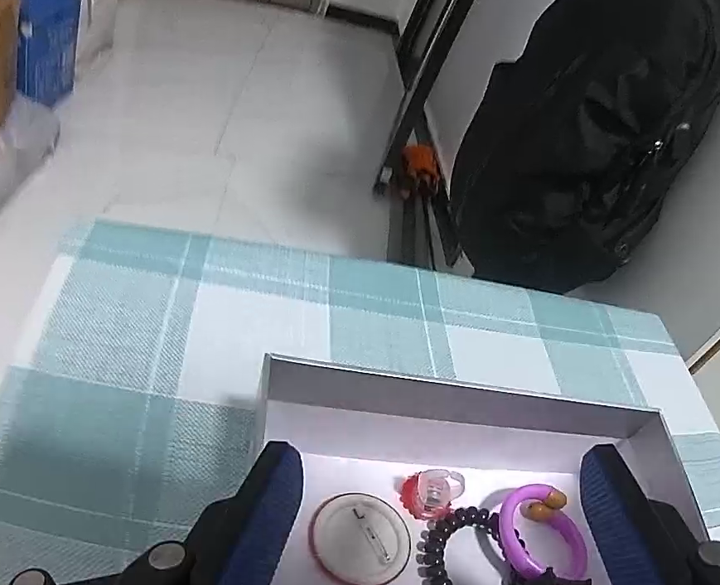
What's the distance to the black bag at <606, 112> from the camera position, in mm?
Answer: 401
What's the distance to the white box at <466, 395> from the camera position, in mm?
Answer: 188
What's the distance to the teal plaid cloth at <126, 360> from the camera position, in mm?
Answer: 216
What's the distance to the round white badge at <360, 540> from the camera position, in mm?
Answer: 187
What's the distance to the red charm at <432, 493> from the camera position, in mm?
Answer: 201
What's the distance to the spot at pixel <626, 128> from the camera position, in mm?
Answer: 399
